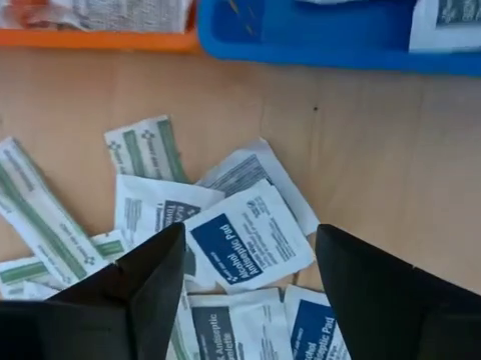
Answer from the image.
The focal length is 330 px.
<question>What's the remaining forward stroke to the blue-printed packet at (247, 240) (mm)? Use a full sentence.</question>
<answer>Counting only the direction the gripper points, the blue-printed packet at (247, 240) is ahead of the jaw tips by 36 millimeters.</answer>
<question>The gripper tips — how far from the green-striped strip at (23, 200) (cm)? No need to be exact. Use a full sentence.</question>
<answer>The straight-line distance between the gripper tips and the green-striped strip at (23, 200) is 13 centimeters.</answer>
